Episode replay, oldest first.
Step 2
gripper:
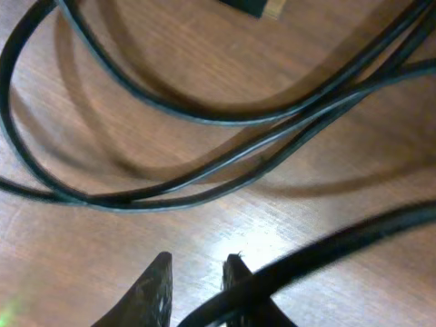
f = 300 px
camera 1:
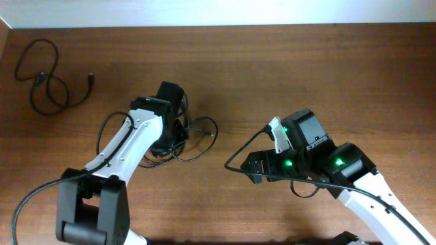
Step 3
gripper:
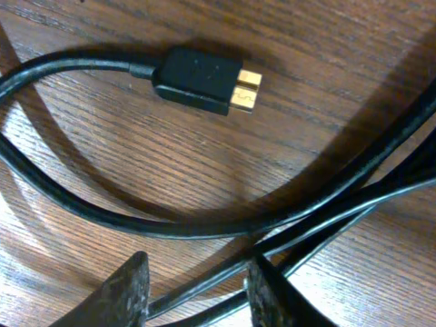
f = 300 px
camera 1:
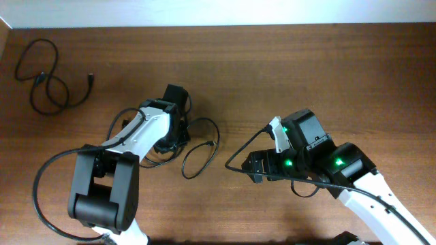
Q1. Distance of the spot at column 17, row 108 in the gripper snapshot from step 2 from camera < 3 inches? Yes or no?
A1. no

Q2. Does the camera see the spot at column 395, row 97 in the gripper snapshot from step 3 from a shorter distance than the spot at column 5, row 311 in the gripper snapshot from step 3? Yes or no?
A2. yes

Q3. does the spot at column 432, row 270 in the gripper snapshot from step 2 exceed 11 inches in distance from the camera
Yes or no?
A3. no

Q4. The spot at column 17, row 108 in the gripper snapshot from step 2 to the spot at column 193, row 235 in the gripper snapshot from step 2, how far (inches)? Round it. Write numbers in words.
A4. four inches

